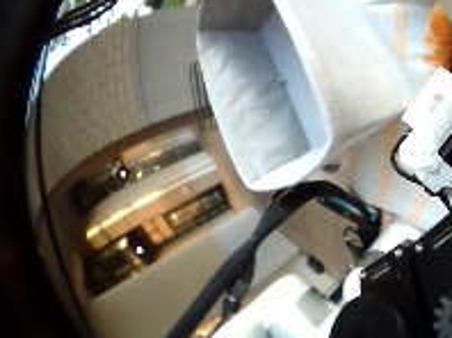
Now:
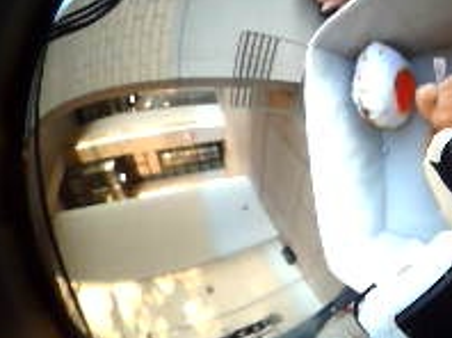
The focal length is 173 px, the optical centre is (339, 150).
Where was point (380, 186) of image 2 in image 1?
[286, 108]
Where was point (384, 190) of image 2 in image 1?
[292, 108]
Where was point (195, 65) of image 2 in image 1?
[161, 108]
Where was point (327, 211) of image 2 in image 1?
[230, 131]
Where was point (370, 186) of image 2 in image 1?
[274, 109]
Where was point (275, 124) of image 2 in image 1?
hidden
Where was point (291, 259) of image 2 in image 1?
[319, 269]
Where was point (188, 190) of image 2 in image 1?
[202, 239]
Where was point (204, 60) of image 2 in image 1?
[167, 102]
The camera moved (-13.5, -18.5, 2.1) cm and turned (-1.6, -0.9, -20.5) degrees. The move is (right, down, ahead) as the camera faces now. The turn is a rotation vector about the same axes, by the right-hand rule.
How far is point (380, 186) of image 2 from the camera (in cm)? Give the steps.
In image 1: (286, 108)
Lens distortion: small
Without the rotation = (286, 108) rotated by (1.6, 0.9, 20.5) degrees = (307, 88)
Disparity in y = 88 - 186 = -98 px
Pixels from centre = 88 - 150 = -62 px
Depth = (focal length * move down - pixels from centre * move ahead) / disparity = (173 * (-18.5) - (-62) * 2.1) / (-98) = (-3200.5 - (-130.2)) / (-98) = -3070.3 / (-98) = 31.3 cm
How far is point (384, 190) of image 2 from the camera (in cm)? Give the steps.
In image 1: (292, 108)
Lens distortion: small
Without the rotation = (292, 108) rotated by (1.6, 0.9, 20.5) degrees = (313, 90)
Disparity in y = 90 - 190 = -100 px
Pixels from centre = 90 - 150 = -60 px
Depth = (focal length * move down - pixels from centre * move ahead) / disparity = (173 * (-18.5) - (-60) * 2.1) / (-100) = (-3200.5 - (-126)) / (-100) = -3074.5 / (-100) = 30.7 cm
